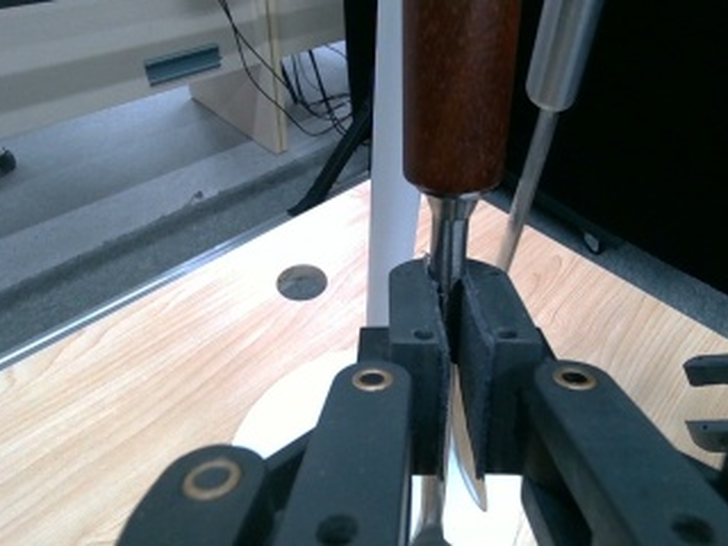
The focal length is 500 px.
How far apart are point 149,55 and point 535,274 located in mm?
1180

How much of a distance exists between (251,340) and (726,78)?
0.978 m

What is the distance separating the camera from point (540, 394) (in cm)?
6.8

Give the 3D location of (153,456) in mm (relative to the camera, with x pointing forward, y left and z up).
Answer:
(367, 152, -133)

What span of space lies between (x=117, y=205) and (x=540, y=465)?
161.8 centimetres

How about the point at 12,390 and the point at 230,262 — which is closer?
the point at 12,390

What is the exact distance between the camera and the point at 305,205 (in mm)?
1494

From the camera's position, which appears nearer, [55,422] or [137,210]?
[55,422]

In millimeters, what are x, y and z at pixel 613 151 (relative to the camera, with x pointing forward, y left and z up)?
(1089, -569, 278)

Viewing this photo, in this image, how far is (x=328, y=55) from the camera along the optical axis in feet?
6.019

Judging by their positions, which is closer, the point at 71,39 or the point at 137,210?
the point at 71,39

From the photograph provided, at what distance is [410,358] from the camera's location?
78 mm

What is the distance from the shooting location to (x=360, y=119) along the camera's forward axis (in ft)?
4.508

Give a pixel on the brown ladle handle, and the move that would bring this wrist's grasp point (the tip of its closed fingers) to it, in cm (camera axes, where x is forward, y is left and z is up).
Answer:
(460,92), offset (-3.0, 0.0, 3.8)

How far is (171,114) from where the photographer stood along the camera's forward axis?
6.125ft

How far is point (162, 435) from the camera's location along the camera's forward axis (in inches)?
14.89

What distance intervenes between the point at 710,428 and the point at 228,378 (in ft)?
1.133

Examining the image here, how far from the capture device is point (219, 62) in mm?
1398
